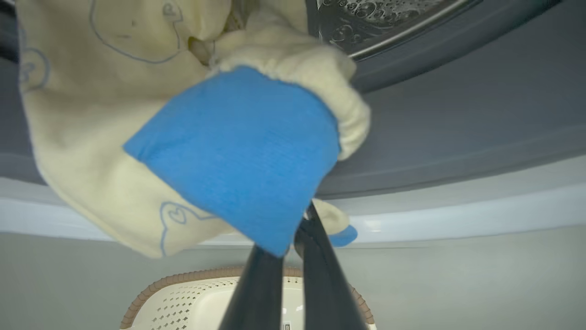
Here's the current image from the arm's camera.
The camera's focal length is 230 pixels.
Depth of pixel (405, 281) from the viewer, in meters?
0.377 m

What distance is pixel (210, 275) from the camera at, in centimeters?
27.2 cm

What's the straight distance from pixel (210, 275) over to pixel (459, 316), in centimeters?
40.3 cm

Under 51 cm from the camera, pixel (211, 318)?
yes

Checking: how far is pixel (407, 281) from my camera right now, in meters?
0.377 m

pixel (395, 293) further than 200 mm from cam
yes

